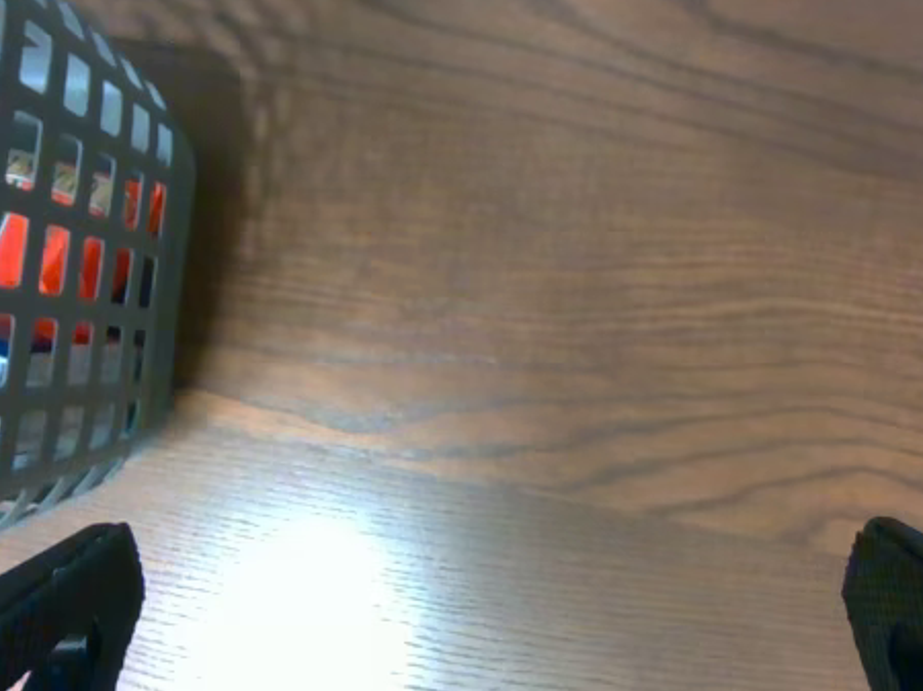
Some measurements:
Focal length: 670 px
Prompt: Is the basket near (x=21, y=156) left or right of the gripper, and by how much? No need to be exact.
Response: 7 in to the left.

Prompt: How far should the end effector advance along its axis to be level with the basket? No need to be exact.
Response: 7 in.

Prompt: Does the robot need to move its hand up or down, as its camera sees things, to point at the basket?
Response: Up.

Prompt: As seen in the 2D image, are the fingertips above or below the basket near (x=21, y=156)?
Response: Below.

